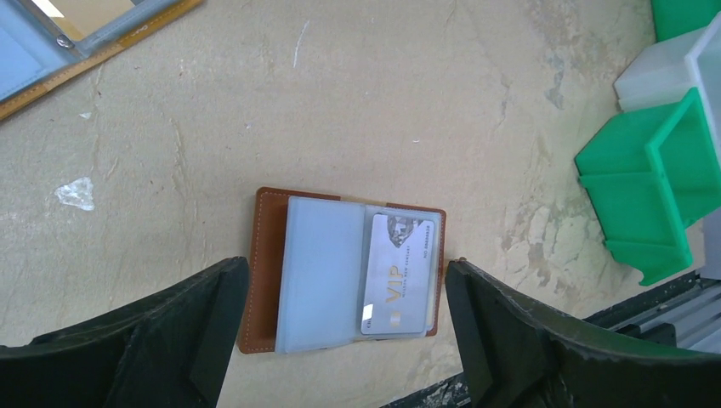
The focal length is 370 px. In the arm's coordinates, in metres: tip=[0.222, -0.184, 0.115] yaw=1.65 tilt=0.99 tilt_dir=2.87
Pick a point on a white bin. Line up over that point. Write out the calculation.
White bin: at (677, 65)
Where the gripper would land: (287, 253)
Error right in the picture ~ 0.400 m
Error up in the picture ~ 0.190 m
Picture right, in the arm's axes = (cos(yaw), sin(yaw)) = (cos(1.65), sin(1.65)) = (-0.079, 0.997)
Picture up, in the arm's axes = (-sin(yaw), cos(yaw)) = (-0.997, -0.079)
Move = error right * picture right + error up * picture up = 0.400 * (-0.079, 0.997) + 0.190 * (-0.997, -0.079) = (-0.221, 0.384) m
New position = tip + move = (0.222, -0.184) + (-0.221, 0.384) = (0.001, 0.200) m
Distance to move = sqrt((-0.221)**2 + 0.384**2) = 0.443 m
Lined up before the move (within 0.02 m)? 0.443 >= 0.02, so no
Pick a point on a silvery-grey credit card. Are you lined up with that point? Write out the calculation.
Silvery-grey credit card: at (401, 234)
Where the gripper would land: (287, 253)
Error right in the picture ~ 0.090 m
Error up in the picture ~ 0.011 m
Picture right, in the arm's axes = (cos(yaw), sin(yaw)) = (cos(1.65), sin(1.65)) = (-0.079, 0.997)
Picture up, in the arm's axes = (-sin(yaw), cos(yaw)) = (-0.997, -0.079)
Move = error right * picture right + error up * picture up = 0.090 * (-0.079, 0.997) + 0.011 * (-0.997, -0.079) = (-0.018, 0.089) m
New position = tip + move = (0.222, -0.184) + (-0.018, 0.089) = (0.204, -0.095) m
Distance to move = sqrt((-0.018)**2 + 0.089**2) = 0.091 m
Lined up (within 0.02 m)? 0.091 >= 0.02, so no
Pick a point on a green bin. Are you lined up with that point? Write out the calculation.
Green bin: at (647, 161)
Where the gripper would land: (287, 253)
Error right in the picture ~ 0.324 m
Error up in the picture ~ 0.080 m
Picture right, in the arm's axes = (cos(yaw), sin(yaw)) = (cos(1.65), sin(1.65)) = (-0.079, 0.997)
Picture up, in the arm's axes = (-sin(yaw), cos(yaw)) = (-0.997, -0.079)
Move = error right * picture right + error up * picture up = 0.324 * (-0.079, 0.997) + 0.080 * (-0.997, -0.079) = (-0.105, 0.317) m
New position = tip + move = (0.222, -0.184) + (-0.105, 0.317) = (0.117, 0.133) m
Distance to move = sqrt((-0.105)**2 + 0.317**2) = 0.334 m
Lined up (within 0.02 m)? 0.334 >= 0.02, so no
